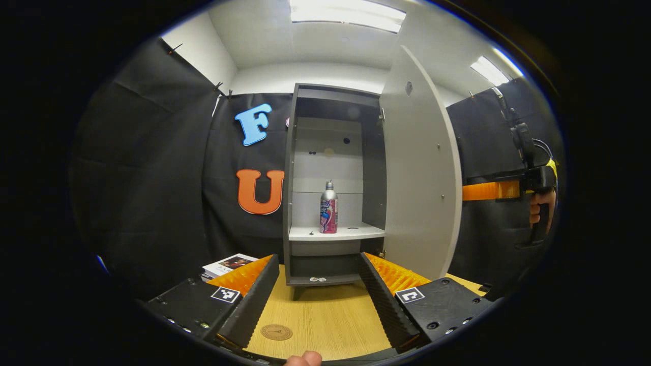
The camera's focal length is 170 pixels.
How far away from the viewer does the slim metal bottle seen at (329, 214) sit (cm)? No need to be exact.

The slim metal bottle seen at (329, 214) sits about 53 cm away.

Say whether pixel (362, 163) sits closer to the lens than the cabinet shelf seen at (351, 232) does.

Nope

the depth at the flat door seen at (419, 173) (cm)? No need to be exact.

37 cm, roughly.

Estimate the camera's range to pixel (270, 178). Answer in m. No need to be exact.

Around 0.92 m.

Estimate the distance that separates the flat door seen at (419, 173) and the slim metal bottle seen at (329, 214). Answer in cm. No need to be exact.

Just about 32 cm.

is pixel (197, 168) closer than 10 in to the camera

Nope

